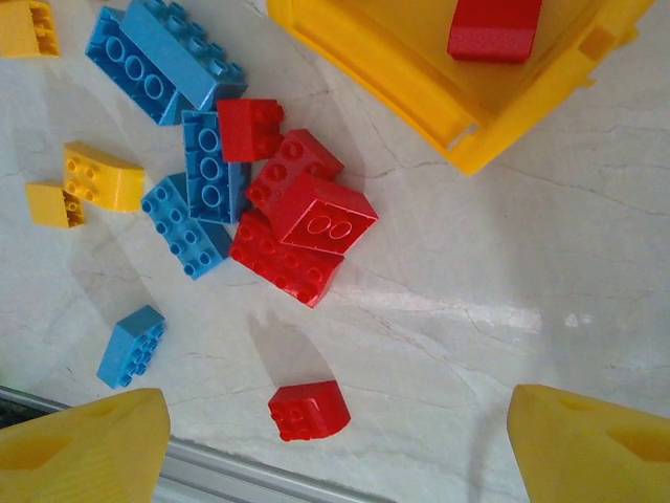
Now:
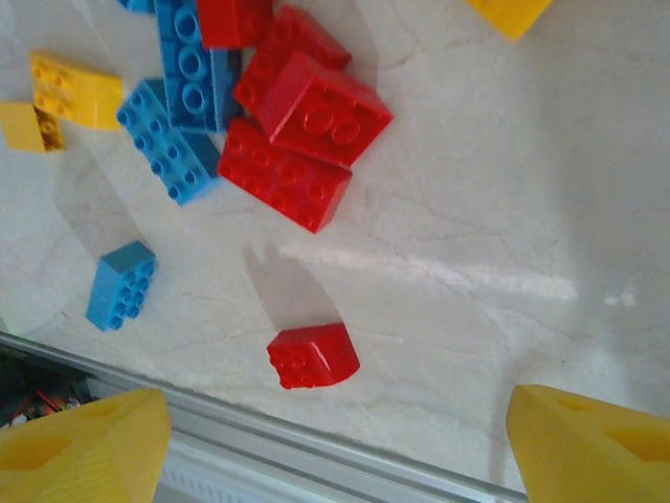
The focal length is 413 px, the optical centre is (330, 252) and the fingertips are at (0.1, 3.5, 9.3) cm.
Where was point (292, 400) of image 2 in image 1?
[288, 450]
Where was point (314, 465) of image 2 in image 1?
out of view
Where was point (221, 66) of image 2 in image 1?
[236, 173]
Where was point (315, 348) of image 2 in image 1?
[311, 404]
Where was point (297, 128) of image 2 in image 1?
[302, 231]
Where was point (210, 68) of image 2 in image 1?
[227, 174]
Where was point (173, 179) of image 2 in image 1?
[189, 258]
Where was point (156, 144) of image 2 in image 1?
[175, 228]
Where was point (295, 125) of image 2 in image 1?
[300, 229]
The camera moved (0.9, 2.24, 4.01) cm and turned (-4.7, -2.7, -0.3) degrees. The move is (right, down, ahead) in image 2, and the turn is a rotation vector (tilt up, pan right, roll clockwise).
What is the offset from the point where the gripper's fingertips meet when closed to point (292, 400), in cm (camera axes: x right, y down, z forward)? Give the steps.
Same point in image 1: (288, 450)
Lens distortion: small
Without the rotation = (288, 450) rotated by (4.7, 2.7, 0.3) degrees = (308, 409)
Parallax in x = 308 − 292 = 16 px
Pixels from centre = 308 − 330 = -22 px
Depth = (focal length × move right − pixels from centre × move ahead) / parallax = (413 × 0.9 − (-22) × 4.01) / 16 = (371.7 − (-88.22)) / 16 = 459.92 / 16 = 28.7 cm
Right of the camera = (x − centre x) × depth / focal length = (292 − 330) × 28.7 / 413 = -2.6 cm
Down from the camera = (y − centre y) × depth / focal length = (400 − 252) × 28.7 / 413 = 10.3 cm
Offset = (right, down, depth) − fingertips = (-2.6, 10.3, 28.7) − (0.1, 3.5, 9.3) = (-2.7, 6.8, 19.4) cm
Would closing now pinch that exact spot? no
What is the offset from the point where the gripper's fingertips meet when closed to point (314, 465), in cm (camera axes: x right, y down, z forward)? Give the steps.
Same point in image 1: out of view, so can't triangulate
Estimated depth ≈ 30.9 cm
Right of the camera ≈ -1.2 cm
Down from the camera ≈ 16.1 cm
Offset = (right, down, depth) − fingertips = (-1.2, 16.1, 30.9) − (0.1, 3.5, 9.3) = (-1.3, 12.6, 21.6) cm
Would closing now pinch that exact spot? no
